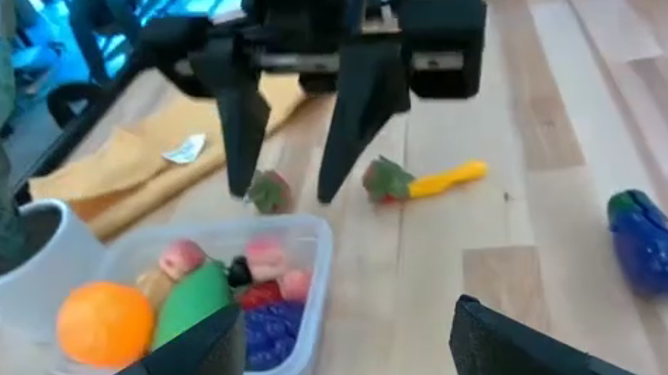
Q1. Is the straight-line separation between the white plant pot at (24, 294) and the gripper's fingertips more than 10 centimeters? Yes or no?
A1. Yes

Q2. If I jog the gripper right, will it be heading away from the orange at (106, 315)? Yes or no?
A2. Yes

